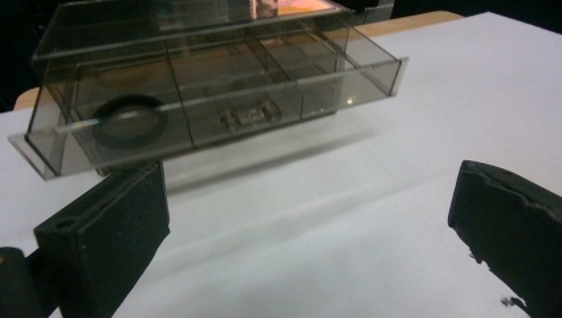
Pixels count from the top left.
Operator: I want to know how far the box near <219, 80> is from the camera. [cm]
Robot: 24 centimeters.
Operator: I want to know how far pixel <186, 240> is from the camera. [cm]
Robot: 21 centimeters.
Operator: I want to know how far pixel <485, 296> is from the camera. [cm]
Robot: 18 centimeters.
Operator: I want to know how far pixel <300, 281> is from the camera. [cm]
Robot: 18 centimeters.
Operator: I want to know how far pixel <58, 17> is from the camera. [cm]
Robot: 24 centimeters.
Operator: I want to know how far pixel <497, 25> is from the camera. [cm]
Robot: 51 centimeters.
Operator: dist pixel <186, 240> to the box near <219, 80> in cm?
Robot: Best guess: 13 centimeters.
